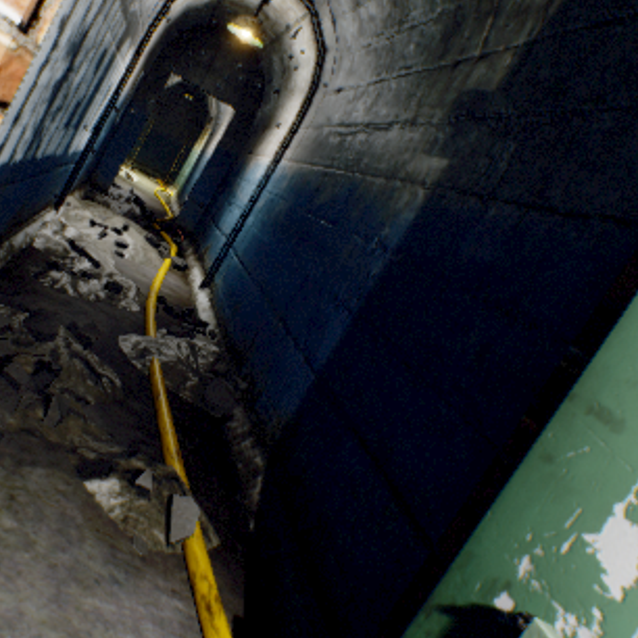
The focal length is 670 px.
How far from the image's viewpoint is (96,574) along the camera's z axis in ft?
6.33

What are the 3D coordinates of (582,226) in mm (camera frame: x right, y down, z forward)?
(713, -271, 2034)

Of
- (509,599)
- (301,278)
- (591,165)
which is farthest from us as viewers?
(301,278)

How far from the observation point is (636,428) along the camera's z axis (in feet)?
3.63

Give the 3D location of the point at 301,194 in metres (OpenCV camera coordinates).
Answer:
(-0.16, -0.95, 5.04)

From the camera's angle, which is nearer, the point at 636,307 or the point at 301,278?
the point at 636,307

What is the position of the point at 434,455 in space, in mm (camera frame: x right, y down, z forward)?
(317, 393, 2105)

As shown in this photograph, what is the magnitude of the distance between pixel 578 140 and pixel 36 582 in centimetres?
208

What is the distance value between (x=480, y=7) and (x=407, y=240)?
1314mm

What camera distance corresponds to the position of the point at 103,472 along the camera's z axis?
238 centimetres

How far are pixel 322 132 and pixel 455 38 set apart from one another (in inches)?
77.9

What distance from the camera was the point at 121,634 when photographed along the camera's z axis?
1.78 meters

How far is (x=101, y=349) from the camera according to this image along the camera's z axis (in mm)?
3651

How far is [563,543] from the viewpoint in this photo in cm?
112

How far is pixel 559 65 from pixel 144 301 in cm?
357

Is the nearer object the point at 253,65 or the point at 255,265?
the point at 255,265

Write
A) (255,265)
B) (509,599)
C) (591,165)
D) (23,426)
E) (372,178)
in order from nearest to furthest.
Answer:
(509,599)
(591,165)
(23,426)
(372,178)
(255,265)

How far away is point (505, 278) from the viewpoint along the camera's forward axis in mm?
2230

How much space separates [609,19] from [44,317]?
2572 millimetres

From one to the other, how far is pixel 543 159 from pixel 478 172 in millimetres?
381

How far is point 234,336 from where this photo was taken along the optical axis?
4.75 metres

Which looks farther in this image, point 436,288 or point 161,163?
point 161,163

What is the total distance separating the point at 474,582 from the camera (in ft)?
4.04
